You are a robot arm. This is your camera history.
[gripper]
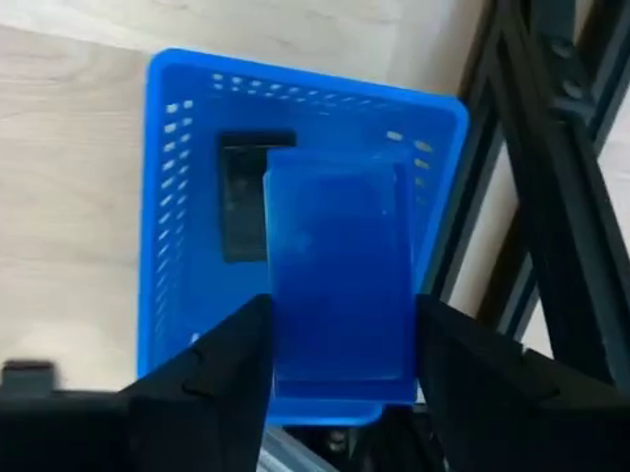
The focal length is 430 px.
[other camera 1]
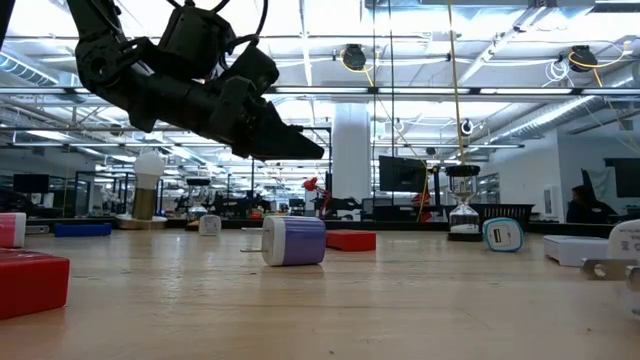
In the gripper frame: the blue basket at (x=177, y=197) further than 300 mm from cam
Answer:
Nope
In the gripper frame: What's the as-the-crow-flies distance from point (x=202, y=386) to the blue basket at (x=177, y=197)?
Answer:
It's about 141 mm.
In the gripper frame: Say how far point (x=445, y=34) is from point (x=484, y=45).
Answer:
About 20 mm.
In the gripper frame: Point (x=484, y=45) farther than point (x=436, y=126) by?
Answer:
By about 38 mm.
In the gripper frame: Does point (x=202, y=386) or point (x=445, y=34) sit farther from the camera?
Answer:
It's point (x=445, y=34).
